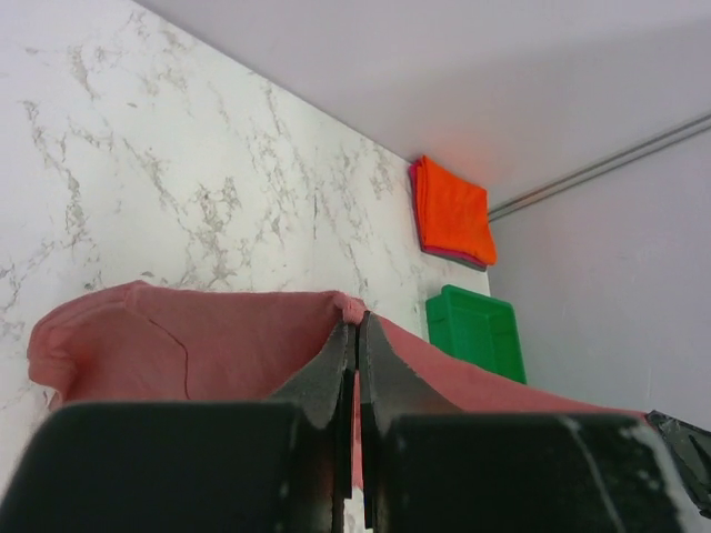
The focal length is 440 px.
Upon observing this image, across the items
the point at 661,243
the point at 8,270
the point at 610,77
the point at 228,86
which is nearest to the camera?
the point at 8,270

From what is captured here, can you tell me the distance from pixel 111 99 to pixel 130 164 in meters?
0.09

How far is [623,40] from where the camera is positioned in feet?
2.26

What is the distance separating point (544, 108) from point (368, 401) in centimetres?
88.3

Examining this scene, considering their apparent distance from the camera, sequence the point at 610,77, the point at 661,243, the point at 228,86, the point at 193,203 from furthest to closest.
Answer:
the point at 661,243 → the point at 610,77 → the point at 228,86 → the point at 193,203

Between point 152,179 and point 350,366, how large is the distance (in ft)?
1.75

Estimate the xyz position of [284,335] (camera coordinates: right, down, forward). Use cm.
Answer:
(-2.8, 2.5, 15.8)

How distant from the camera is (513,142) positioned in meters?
0.91

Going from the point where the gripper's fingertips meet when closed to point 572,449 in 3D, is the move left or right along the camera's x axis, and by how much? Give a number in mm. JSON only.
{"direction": "right", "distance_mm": 18}

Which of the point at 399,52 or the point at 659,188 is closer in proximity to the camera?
the point at 399,52

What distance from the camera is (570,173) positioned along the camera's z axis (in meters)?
1.01

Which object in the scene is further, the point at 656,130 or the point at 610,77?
the point at 656,130

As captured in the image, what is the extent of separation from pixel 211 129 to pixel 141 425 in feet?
2.18

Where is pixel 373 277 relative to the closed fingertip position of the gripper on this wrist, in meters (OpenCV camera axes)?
(0.023, -0.003, 0.624)

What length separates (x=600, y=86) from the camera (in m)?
0.77

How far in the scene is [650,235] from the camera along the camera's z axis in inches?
34.27

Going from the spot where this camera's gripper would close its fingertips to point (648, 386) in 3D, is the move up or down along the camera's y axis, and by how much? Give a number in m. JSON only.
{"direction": "down", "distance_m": 0.205}

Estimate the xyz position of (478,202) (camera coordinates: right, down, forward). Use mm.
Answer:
(274, -154, 1022)

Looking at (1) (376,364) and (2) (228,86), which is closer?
(1) (376,364)

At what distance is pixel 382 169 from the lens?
891 millimetres

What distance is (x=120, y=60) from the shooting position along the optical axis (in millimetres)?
564

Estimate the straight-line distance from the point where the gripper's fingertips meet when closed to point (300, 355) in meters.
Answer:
0.03

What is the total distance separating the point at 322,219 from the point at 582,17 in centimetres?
50.4

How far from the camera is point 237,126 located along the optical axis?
0.67 meters

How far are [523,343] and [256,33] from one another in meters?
0.84

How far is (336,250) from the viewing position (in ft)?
2.39

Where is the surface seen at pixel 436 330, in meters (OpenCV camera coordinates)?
(0.139, 0.116, 0.812)
